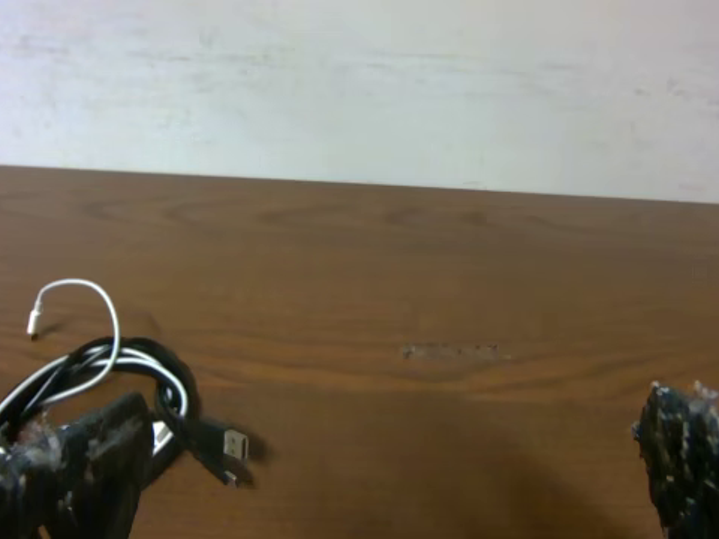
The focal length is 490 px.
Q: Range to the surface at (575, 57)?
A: 51.4 centimetres
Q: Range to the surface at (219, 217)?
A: 52.4 centimetres
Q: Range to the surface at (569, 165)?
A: 57.4 centimetres
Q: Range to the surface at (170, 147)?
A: 59.9 centimetres
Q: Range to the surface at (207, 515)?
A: 25.1 centimetres
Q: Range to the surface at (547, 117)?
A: 54.8 centimetres
